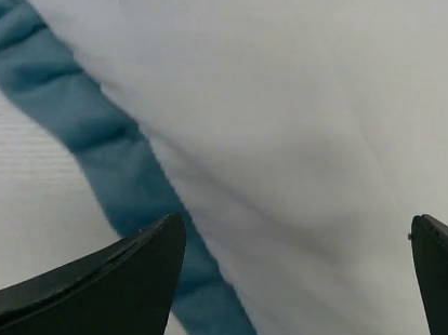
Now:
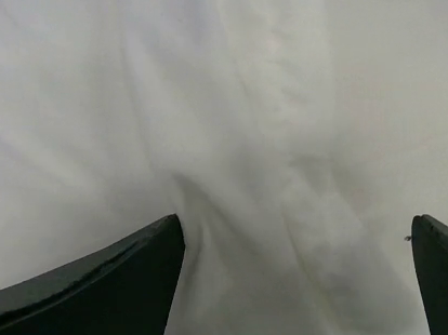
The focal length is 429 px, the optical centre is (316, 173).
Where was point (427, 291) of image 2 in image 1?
on the gripper
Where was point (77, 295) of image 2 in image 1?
on the gripper
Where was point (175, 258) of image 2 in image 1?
on the gripper
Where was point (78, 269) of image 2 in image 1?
on the gripper
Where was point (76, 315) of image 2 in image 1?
on the gripper
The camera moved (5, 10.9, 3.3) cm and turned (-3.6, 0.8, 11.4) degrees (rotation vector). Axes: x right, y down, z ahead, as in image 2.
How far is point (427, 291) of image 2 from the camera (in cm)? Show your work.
In image 1: it moves with the camera, so can't triangulate
Estimated depth ~ 13.2 cm
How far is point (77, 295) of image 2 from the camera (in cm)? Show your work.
In image 1: it moves with the camera, so can't triangulate
Estimated depth ~ 8.3 cm
